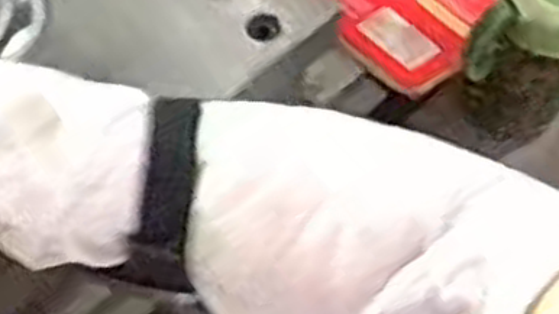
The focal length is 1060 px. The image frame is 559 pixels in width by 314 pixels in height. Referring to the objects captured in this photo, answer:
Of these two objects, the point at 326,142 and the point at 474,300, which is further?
the point at 326,142

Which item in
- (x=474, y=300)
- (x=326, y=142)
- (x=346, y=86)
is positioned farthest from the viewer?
(x=346, y=86)

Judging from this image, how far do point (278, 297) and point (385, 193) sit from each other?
0.179 ft

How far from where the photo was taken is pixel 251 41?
60.8cm

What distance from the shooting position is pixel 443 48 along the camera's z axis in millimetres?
760

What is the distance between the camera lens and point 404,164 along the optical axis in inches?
15.60

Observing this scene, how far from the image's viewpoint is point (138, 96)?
0.407 m

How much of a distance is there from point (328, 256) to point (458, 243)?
0.046 m

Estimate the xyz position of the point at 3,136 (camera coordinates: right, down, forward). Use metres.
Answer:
(-0.098, -0.007, 0.378)

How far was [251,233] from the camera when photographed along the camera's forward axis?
1.248ft

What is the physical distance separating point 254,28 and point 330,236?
256 mm

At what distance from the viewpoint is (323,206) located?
0.381 m

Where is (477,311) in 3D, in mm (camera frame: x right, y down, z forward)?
(67, 52, 360)

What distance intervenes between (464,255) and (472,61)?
0.331 m

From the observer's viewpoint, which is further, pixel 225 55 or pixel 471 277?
pixel 225 55

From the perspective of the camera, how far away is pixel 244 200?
1.246 ft

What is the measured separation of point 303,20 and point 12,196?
0.912 ft

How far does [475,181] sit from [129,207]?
12.6 centimetres

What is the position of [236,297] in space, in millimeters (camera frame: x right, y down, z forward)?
(-16, 53, 401)

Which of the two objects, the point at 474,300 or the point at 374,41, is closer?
the point at 474,300

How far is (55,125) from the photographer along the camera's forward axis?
0.386 m

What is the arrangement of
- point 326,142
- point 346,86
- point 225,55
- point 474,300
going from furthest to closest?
1. point 346,86
2. point 225,55
3. point 326,142
4. point 474,300

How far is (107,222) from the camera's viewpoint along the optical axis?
383 millimetres
